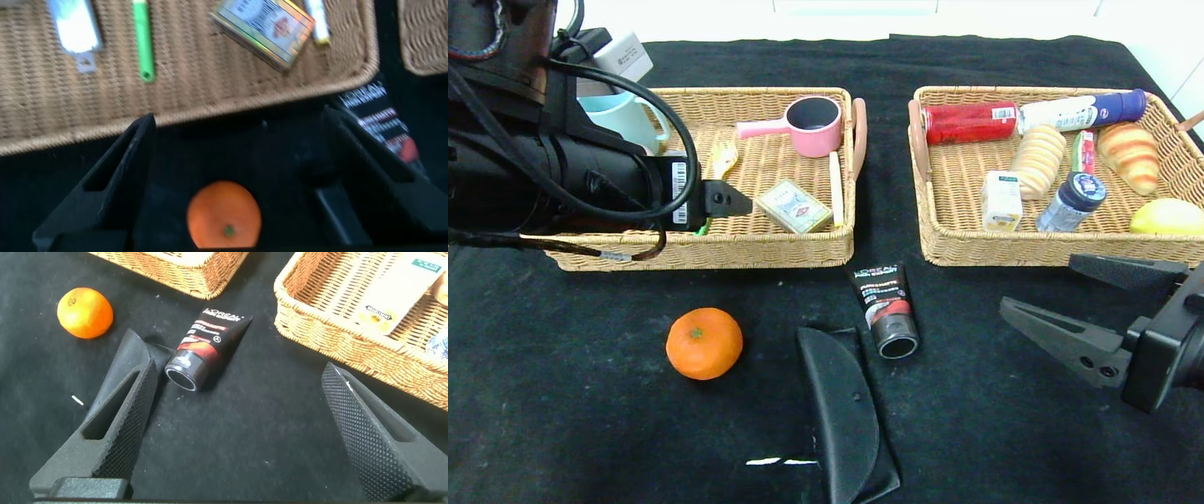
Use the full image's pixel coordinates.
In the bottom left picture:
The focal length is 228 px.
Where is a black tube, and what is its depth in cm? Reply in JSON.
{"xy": [203, 346], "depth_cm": 27.0}
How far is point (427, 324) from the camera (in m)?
0.252
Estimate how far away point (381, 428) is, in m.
0.078
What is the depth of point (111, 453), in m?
0.077
